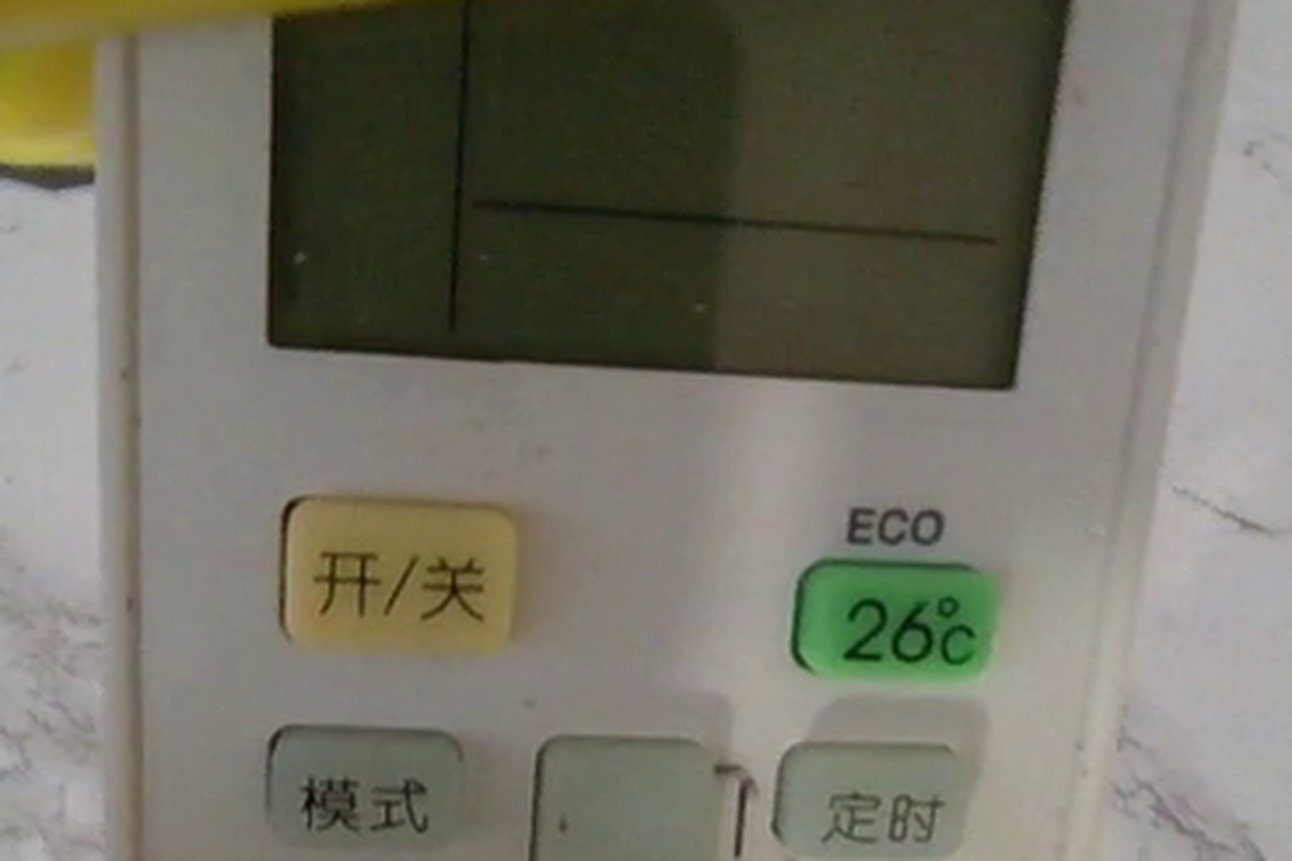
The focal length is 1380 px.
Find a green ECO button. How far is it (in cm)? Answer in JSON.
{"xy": [887, 624], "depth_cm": 6.8}
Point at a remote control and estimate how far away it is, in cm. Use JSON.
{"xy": [628, 806], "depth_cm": 7.0}
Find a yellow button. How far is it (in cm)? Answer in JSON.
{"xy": [393, 586], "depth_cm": 6.6}
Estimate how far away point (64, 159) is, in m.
0.079
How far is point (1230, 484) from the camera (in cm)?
23.6
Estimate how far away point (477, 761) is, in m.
0.070
